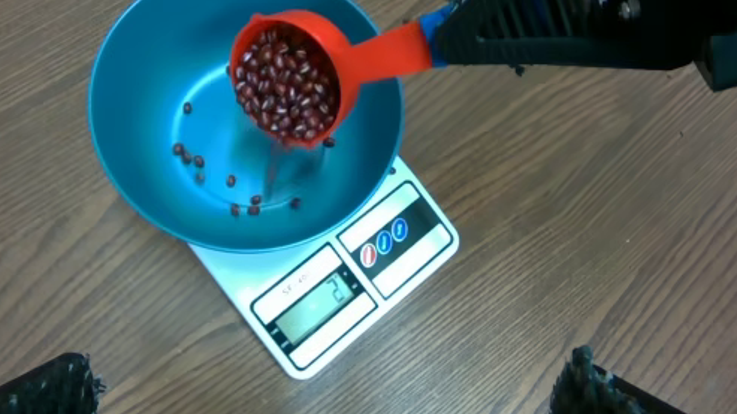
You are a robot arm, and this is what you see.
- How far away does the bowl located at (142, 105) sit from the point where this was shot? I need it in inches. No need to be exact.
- Around 11 in.
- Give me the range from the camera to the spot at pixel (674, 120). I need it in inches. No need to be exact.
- Around 17 in.
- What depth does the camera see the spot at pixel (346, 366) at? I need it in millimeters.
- Around 330 mm.
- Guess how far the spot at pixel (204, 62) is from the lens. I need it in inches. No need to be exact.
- Around 12 in.
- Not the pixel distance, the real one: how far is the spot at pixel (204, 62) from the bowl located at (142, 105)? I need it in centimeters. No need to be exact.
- Around 5 cm.
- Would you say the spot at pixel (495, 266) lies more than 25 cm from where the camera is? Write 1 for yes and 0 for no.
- 1
